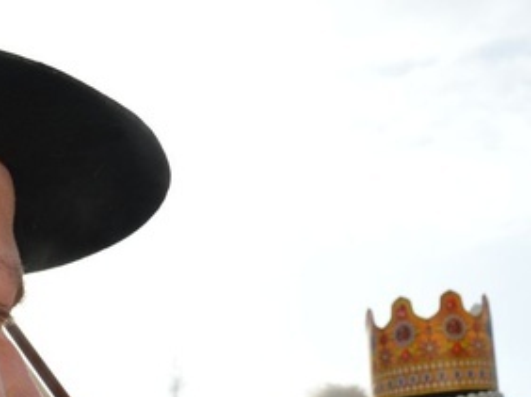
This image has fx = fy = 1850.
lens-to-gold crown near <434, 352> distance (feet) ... 9
